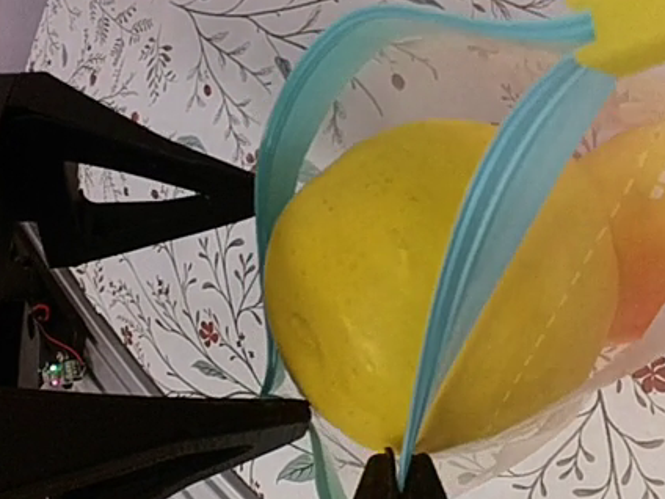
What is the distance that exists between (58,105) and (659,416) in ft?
0.731

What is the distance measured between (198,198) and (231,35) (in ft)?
0.540

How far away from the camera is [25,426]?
0.268 ft

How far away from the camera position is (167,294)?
1.079 feet

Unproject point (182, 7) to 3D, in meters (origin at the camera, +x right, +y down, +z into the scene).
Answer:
(-0.102, -0.155, 0.318)

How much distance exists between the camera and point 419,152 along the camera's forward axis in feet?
0.331

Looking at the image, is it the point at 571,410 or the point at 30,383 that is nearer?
the point at 30,383

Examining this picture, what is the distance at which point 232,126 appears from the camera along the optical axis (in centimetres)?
28.8

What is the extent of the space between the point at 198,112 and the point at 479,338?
261 millimetres

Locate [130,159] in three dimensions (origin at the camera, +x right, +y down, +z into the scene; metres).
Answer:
(-0.057, -0.024, 0.141)

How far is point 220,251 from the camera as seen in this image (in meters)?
0.297

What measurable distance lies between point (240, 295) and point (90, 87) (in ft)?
0.773

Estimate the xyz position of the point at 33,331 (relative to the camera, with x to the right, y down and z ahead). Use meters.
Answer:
(-0.089, 0.026, 0.142)

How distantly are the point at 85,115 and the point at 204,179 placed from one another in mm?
39

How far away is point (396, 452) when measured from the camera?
101 millimetres

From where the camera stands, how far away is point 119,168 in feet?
0.470

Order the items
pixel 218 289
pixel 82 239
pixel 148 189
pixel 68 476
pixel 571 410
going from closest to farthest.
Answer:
pixel 68 476, pixel 82 239, pixel 571 410, pixel 218 289, pixel 148 189

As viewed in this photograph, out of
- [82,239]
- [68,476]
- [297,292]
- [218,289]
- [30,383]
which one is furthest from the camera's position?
[218,289]

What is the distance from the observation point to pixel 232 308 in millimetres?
293

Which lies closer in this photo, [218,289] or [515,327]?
[515,327]

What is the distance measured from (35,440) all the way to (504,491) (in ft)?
0.614

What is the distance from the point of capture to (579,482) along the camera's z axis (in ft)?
0.607

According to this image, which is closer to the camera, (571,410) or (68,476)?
(68,476)
